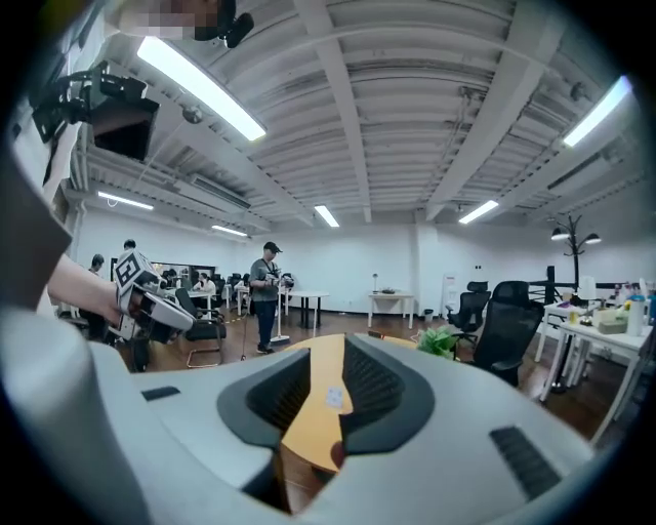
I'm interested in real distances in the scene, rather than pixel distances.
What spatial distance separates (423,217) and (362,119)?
3.288m

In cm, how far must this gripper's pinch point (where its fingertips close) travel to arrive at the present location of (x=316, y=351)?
93.5

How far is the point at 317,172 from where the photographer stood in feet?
8.449

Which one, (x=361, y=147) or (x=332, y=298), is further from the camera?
(x=332, y=298)

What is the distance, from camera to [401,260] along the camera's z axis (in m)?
4.040

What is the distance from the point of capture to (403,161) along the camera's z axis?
6.981ft

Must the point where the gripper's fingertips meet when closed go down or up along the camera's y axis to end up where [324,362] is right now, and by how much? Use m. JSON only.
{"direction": "down", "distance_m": 0.502}

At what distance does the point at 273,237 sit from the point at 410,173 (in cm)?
462.7

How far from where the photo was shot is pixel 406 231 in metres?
4.042

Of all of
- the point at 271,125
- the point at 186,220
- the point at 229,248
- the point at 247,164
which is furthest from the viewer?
the point at 229,248

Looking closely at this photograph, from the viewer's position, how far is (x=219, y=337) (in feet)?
5.115

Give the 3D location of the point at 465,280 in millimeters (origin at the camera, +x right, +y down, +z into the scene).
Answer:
(3926, 547, 3447)

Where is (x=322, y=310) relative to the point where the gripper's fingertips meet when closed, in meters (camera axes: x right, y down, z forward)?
(-0.117, 1.474, 4.542)

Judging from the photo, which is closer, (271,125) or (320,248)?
(271,125)

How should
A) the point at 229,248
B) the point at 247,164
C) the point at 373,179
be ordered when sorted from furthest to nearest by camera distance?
the point at 229,248, the point at 373,179, the point at 247,164

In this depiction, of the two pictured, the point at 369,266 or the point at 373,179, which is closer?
the point at 373,179

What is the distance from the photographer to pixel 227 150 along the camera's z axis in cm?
167.0

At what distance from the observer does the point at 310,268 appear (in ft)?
15.926

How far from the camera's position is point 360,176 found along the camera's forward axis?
2282 millimetres

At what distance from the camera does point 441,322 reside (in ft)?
10.237

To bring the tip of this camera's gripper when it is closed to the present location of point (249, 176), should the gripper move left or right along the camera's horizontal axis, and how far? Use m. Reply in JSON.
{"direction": "left", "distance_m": 1.255}

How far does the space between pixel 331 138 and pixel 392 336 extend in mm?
3472

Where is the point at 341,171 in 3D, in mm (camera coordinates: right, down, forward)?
(278, -1604, 2532)

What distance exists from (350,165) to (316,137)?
0.796 meters

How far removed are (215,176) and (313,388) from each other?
3.595 meters

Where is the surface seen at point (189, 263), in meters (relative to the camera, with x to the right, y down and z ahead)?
(-4.601, 0.066, 4.162)

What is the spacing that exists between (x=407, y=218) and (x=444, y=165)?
2.105 meters
